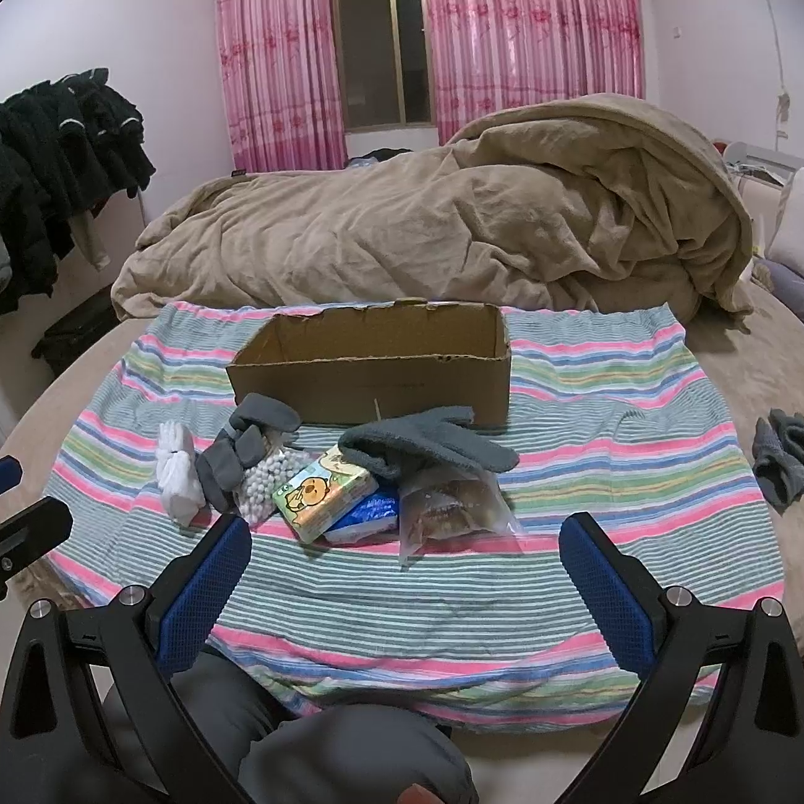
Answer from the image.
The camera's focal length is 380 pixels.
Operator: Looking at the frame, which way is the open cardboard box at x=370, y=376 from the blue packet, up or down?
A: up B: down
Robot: A
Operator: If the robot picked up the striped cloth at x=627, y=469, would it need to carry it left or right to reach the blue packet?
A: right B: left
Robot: B
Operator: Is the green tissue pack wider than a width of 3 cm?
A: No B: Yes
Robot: B
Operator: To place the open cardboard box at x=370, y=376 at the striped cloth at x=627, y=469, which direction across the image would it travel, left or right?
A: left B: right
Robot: B
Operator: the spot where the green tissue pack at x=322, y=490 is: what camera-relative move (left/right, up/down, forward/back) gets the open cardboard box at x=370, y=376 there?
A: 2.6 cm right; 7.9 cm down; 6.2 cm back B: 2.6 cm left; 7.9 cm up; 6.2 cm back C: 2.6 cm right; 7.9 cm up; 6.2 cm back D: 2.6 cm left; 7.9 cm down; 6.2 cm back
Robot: D
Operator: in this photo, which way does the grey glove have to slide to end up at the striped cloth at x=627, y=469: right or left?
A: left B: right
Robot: B
